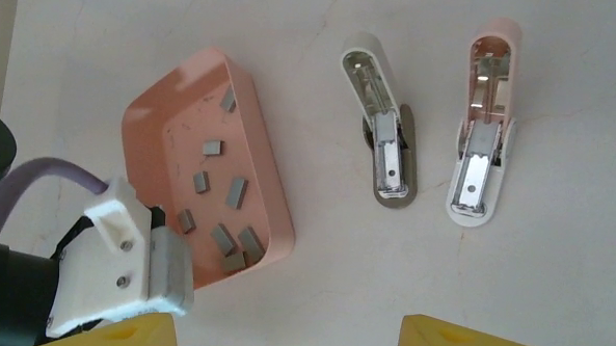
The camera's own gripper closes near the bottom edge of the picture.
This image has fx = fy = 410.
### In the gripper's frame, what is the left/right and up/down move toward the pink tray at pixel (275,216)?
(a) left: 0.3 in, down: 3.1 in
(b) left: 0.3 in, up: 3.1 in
a

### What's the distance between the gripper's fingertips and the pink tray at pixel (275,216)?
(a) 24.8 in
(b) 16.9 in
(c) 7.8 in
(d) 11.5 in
c

